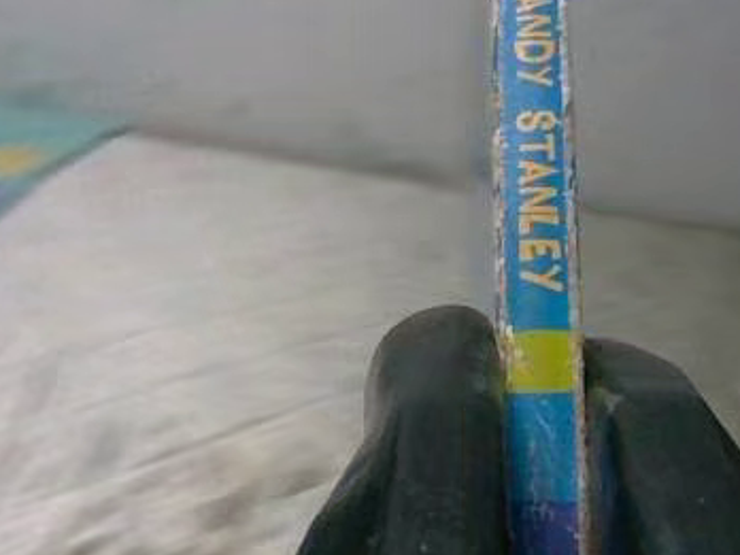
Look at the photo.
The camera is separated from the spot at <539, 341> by 3.2 in.
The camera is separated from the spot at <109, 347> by 33.6 in.
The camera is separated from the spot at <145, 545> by 24.7 in.
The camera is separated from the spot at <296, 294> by 39.1 in.
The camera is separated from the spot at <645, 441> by 2.7 in.
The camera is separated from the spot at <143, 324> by 35.5 in.
